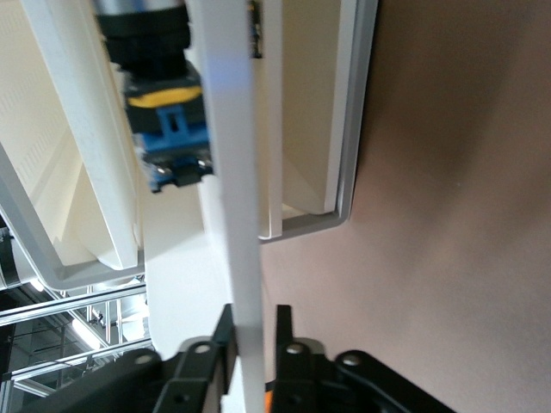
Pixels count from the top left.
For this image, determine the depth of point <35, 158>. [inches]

The depth is 11.6 inches.

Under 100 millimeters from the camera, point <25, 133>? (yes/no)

no

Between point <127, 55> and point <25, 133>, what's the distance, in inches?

9.7 inches

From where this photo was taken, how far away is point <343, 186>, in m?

Roughly 0.330 meters.

